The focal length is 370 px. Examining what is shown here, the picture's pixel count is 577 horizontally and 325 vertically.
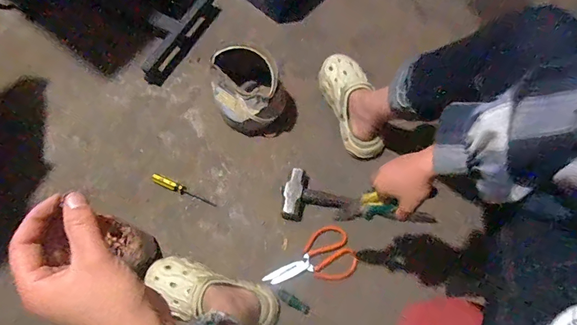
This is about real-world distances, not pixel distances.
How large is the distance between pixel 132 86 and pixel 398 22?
726mm

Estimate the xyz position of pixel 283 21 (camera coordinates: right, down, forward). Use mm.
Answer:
(-15, -392, 1038)

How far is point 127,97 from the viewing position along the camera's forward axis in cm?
93.3

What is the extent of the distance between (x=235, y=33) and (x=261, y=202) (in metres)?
0.481

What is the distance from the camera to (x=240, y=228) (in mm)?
821

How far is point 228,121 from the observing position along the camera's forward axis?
0.913 meters

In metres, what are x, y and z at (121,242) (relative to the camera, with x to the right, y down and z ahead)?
(-0.322, 0.154, 0.716)

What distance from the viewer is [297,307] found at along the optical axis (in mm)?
769

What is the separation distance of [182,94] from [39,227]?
0.696m

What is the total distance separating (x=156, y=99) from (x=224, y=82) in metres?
0.209

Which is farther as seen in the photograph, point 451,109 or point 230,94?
point 230,94

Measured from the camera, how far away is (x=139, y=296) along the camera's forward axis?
26.9 cm

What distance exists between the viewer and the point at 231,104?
33.51 inches

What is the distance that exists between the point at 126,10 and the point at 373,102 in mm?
639

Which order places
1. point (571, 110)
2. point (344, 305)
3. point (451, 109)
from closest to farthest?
point (571, 110)
point (451, 109)
point (344, 305)

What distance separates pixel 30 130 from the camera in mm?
887

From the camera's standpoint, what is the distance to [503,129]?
400 mm

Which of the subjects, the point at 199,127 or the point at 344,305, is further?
the point at 199,127

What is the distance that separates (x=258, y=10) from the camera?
101.6 centimetres

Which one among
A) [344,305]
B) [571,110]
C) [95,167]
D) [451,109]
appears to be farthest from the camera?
[95,167]

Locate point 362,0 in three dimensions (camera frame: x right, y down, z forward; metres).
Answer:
(0.204, -0.444, 1.023)

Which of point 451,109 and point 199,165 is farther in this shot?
point 199,165

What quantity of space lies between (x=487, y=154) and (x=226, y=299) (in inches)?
18.97
